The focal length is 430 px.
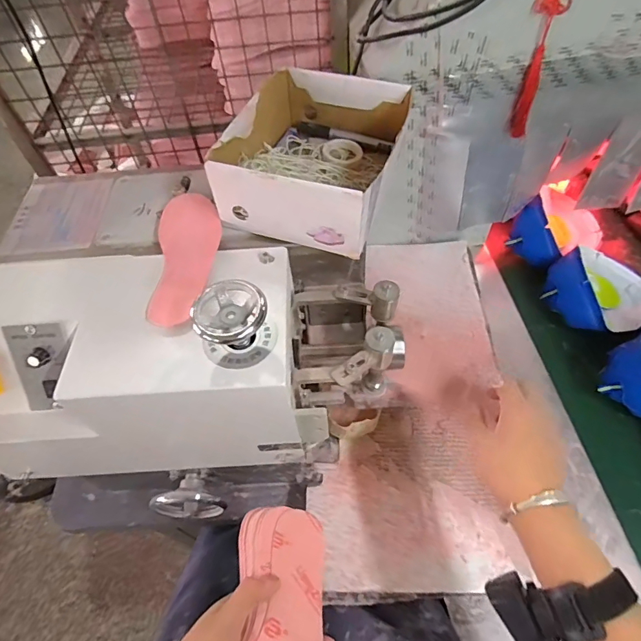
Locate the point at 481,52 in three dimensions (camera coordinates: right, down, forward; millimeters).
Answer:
(209, -349, 563)

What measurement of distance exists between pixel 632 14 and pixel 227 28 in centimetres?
55.8

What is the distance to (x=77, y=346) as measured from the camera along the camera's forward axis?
1.390ft

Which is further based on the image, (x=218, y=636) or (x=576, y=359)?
(x=576, y=359)

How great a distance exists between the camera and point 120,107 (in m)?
0.791

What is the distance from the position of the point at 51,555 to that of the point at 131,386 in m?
1.161

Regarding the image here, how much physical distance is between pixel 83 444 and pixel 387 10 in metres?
0.706

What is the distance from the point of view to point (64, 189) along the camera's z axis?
0.591 meters

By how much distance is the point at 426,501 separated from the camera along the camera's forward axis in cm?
57.2

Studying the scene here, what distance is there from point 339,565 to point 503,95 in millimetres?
665

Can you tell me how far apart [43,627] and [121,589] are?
7.59 inches

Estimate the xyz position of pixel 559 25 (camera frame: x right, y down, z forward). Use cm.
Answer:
(29.9, -36.9, 54.2)

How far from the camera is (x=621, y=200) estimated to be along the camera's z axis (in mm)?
807

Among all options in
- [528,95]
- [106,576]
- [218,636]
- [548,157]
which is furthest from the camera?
[106,576]

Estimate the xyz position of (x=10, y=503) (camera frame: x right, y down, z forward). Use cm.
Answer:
(-91.7, 54.0, 128.3)

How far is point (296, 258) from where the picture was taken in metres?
0.538

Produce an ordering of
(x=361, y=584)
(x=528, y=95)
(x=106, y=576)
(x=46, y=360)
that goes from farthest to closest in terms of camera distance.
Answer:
(x=106, y=576) → (x=528, y=95) → (x=361, y=584) → (x=46, y=360)

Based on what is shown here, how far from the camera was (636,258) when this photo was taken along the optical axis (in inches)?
34.11

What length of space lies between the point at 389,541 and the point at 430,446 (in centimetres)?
14.1

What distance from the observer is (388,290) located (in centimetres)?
49.1

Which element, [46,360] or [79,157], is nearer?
[46,360]

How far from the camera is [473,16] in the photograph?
1.727 ft

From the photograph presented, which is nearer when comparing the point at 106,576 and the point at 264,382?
the point at 264,382
